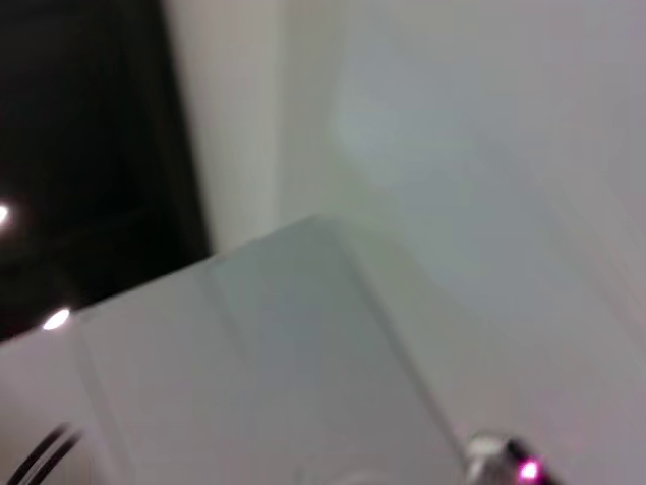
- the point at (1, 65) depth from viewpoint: 1.89 meters.
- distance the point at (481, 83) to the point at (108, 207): 2.23 meters.
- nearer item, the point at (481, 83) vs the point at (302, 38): The point at (481, 83).
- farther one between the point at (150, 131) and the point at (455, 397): The point at (150, 131).
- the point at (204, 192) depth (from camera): 2.20 meters.
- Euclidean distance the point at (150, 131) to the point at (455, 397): 1.45 meters.
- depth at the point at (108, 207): 2.66 meters.
